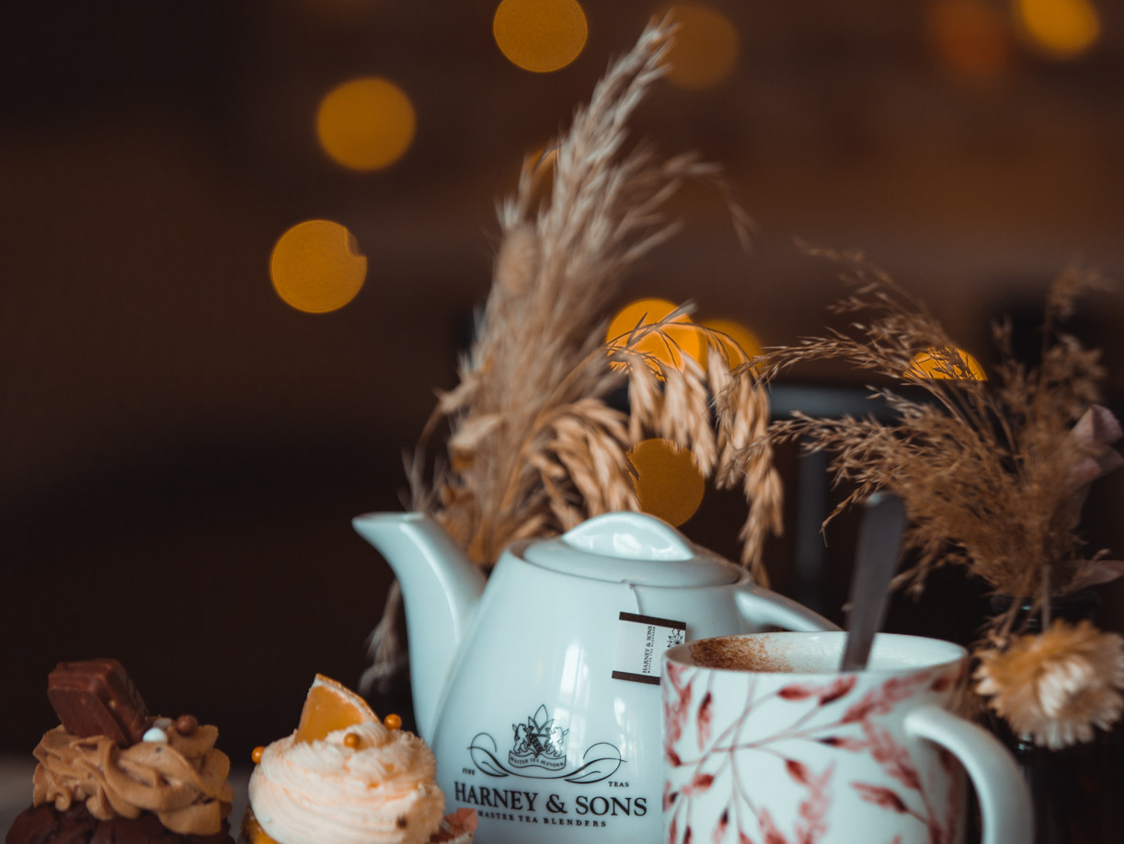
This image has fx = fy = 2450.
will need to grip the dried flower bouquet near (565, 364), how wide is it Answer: 11.3 centimetres
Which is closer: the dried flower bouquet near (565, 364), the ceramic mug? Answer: the ceramic mug
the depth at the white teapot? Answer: 83.4 centimetres
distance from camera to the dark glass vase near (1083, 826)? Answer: 77.6 centimetres
